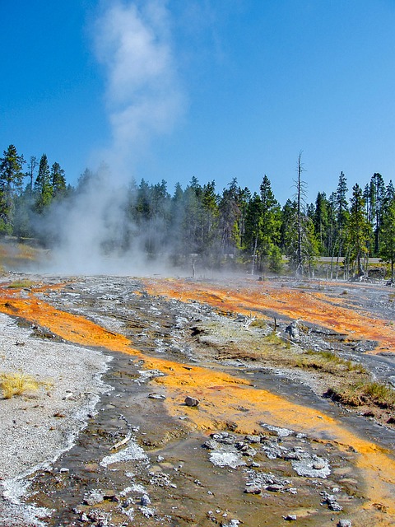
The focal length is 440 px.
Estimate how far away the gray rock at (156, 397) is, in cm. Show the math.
Edges: (148, 395), (165, 398)
Real size ≈ 36.1 cm
Apparent size = √((165 − 148)² + (398 − 395)²) = 17 px
Depth = focal length × real size / apparent size = 440 × 36.1 / 17 = 934.4 cm
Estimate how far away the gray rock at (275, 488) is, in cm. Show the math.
Edges: (266, 486), (282, 489)
Real size ≈ 21.2 cm
Apparent size = √((282 − 266)² + (489 − 486)²) = 16 px
Depth = focal length × real size / apparent size = 440 × 21.2 / 16 = 583.0 cm
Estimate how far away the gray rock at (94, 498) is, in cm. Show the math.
Edges: (82, 499), (103, 499)
Real size ≈ 24.2 cm
Apparent size = 103 − 82 = 21 px
Depth = focal length × real size / apparent size = 440 × 24.2 / 21 = 507.0 cm
